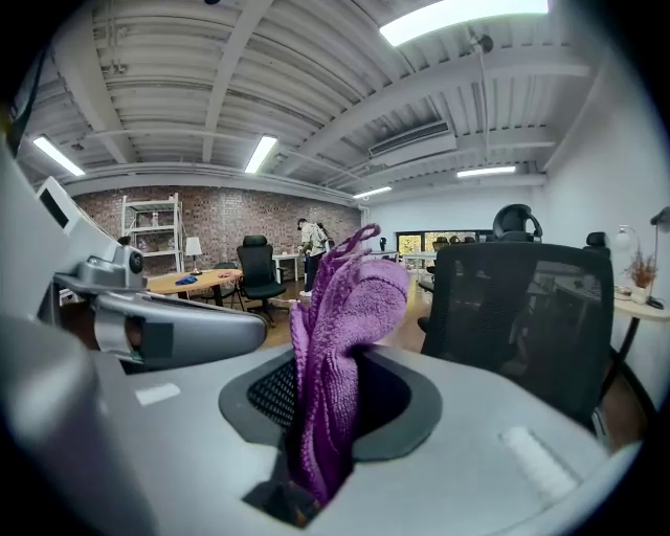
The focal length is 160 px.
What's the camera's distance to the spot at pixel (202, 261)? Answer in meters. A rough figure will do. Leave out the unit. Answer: 2.75
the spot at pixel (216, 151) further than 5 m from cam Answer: no
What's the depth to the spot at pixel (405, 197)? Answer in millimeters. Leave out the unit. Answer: 4396
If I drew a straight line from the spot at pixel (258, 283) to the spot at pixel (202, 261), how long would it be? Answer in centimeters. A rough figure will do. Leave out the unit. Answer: 178
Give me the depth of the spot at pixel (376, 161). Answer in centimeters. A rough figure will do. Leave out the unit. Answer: 277
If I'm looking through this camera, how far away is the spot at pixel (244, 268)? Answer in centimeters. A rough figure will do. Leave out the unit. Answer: 197
